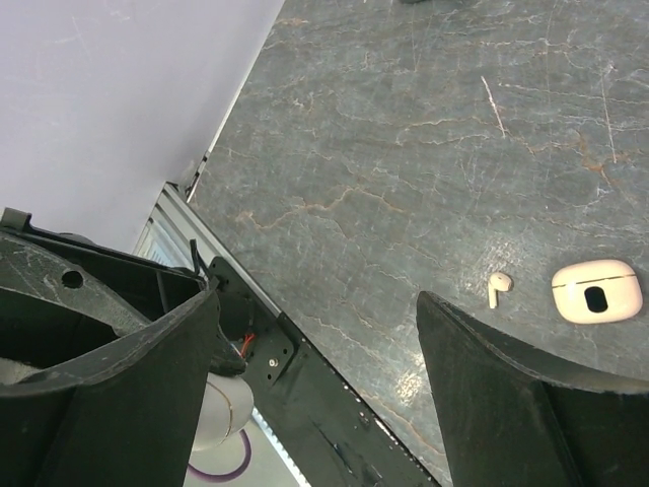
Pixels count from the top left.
Distance from the claw tips to the white earbud located at column 501, row 283 is estimated at 242 mm.
The camera sees the beige case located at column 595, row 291 at a depth of 283 mm.
Measured left/right from the fingertips, the beige case sits 199 mm right.
